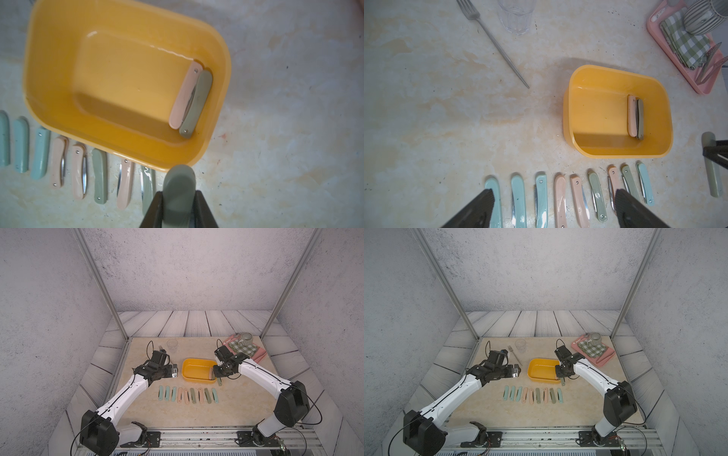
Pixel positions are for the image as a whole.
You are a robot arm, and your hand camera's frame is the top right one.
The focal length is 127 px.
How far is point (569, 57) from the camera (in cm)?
31.0
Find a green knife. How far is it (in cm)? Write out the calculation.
Position in the image: (640, 120)
Endpoints: (639, 99), (639, 139)
Size in pixels = 139 - 99 = 40 px
True size ≈ 9.5 cm
Distance from the camera = focal length * true size / size in pixels = 127 * 9.5 / 40 = 30.2 cm
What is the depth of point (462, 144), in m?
0.228
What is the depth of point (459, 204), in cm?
21.4
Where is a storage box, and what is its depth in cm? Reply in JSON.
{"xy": [595, 115], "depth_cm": 30.1}
